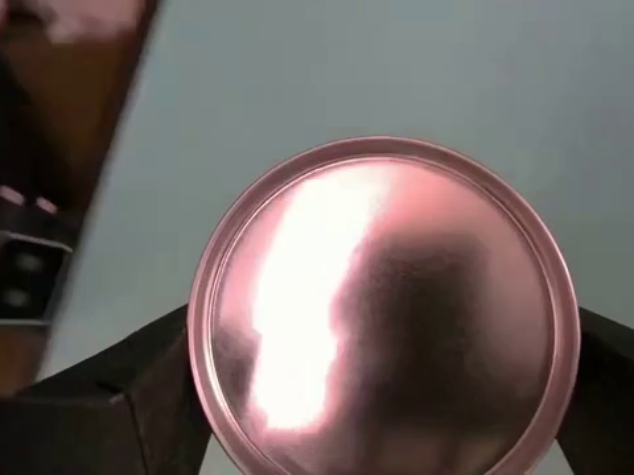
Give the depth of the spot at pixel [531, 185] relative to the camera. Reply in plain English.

Close to 0.190 meters.

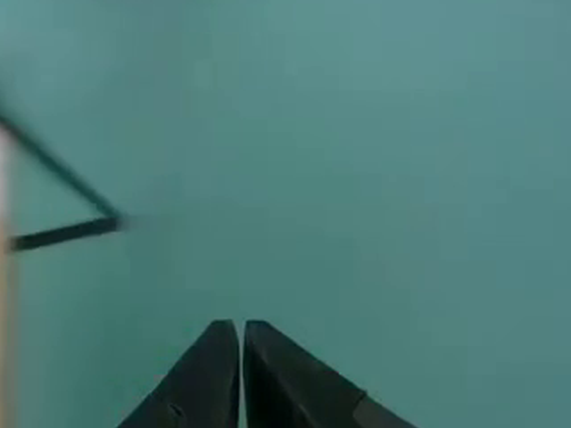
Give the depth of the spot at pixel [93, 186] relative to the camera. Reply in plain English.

Close to 0.409 meters.

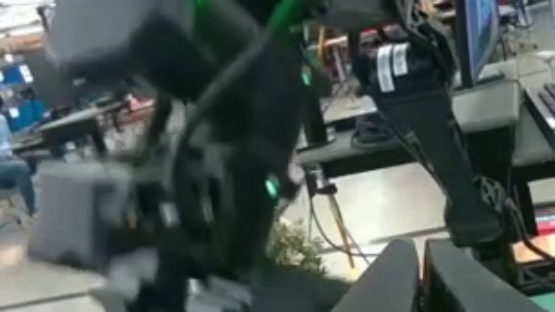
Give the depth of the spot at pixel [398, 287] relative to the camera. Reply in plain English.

Close to 0.082 meters.

